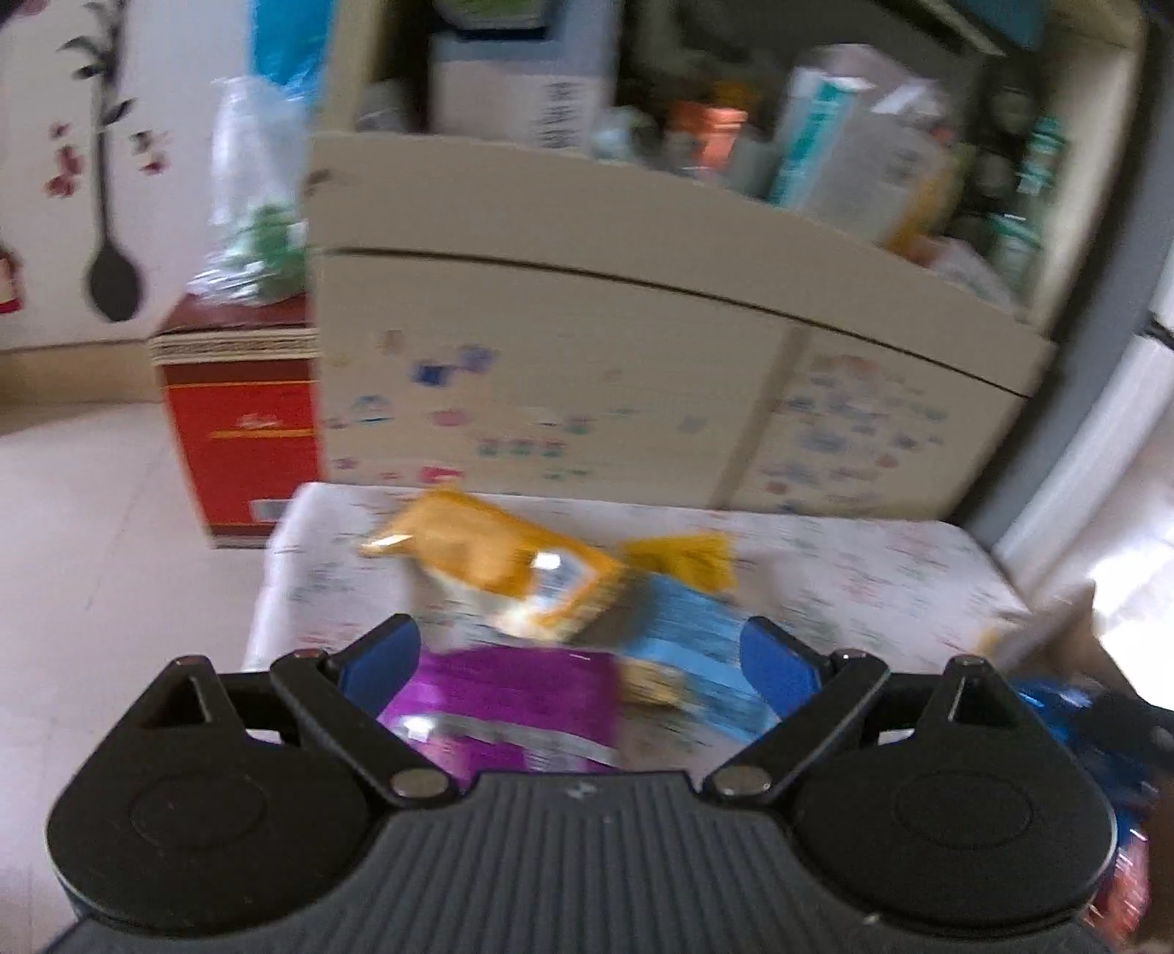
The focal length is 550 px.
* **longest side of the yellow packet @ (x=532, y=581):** 11cm
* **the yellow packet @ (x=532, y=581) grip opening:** 5cm
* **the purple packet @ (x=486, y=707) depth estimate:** 20cm
